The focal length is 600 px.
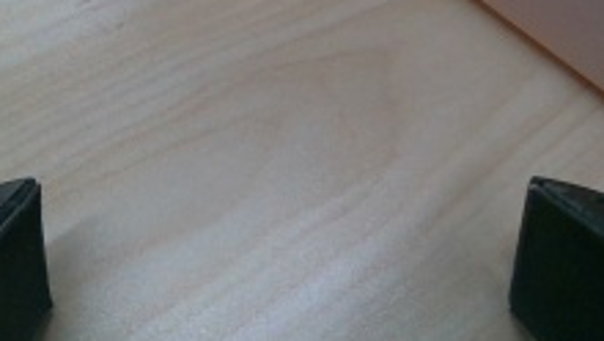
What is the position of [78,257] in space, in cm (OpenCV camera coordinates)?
(-4.0, 1.5, 10.1)

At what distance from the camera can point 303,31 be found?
0.132m

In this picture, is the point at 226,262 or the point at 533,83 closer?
the point at 226,262

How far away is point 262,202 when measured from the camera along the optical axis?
0.363ft

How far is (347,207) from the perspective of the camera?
0.112m

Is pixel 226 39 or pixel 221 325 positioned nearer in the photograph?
pixel 221 325

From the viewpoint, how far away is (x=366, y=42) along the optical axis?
13.3 centimetres

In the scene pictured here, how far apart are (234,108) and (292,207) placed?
2.5 cm

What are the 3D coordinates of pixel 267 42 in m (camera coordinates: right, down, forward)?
(-0.008, -0.028, 0.130)

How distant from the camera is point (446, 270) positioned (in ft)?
0.357

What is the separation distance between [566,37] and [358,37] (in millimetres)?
41

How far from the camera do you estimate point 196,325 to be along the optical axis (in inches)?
3.85

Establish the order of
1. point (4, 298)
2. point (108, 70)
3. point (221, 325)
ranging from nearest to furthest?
point (4, 298) < point (221, 325) < point (108, 70)

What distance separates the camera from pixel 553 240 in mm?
87

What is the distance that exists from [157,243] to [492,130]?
7.0cm

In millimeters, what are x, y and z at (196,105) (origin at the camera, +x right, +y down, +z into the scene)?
(-22, -13, 119)

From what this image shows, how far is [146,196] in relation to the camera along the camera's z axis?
0.355ft

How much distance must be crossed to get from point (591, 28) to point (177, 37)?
82 millimetres

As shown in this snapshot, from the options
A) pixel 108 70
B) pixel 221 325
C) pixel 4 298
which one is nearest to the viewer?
pixel 4 298

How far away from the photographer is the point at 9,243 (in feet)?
0.237

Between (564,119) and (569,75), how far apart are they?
1.2cm

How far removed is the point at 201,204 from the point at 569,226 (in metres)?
0.059

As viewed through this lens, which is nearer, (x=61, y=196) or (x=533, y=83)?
(x=61, y=196)
